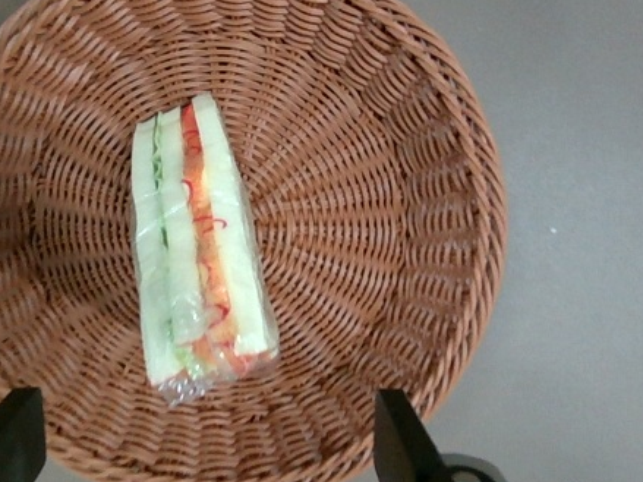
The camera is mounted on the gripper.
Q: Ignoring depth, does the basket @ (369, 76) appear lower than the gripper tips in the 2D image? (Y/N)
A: N
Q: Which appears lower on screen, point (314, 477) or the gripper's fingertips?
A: point (314, 477)
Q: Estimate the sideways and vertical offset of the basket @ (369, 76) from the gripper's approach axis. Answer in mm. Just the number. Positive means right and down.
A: [75, -102]
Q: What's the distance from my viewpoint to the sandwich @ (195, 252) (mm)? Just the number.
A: 241
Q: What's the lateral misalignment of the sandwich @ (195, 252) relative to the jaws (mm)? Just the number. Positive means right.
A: -13
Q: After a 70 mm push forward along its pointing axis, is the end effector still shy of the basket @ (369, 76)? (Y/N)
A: Y
